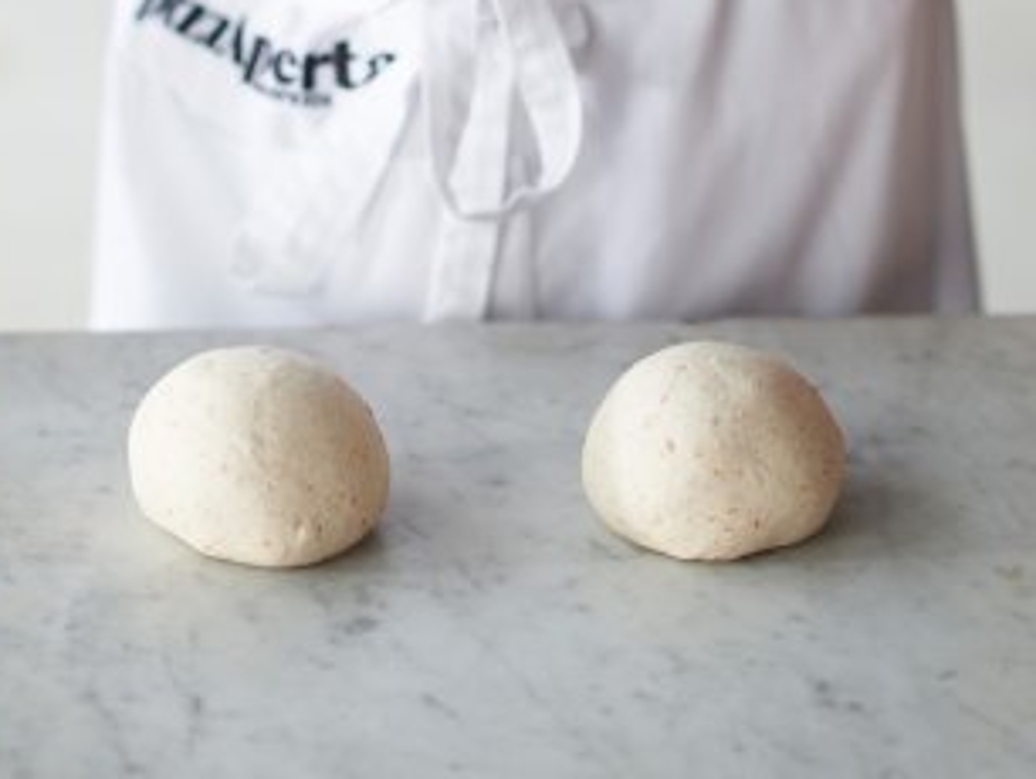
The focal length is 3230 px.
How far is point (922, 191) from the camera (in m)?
1.45
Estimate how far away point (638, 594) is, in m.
1.10
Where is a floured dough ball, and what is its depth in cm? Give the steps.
Pixel: (712, 455)
Edges: (584, 448), (844, 458)
Apparent span = sqrt((844 - 584)**2 + (458 - 448)**2) = 260 px
Real span ~ 9.0 cm
Depth = focal length * real span / apparent span = 3230 * 9.0 / 260 = 111.8 cm
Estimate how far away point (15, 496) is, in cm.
115.4
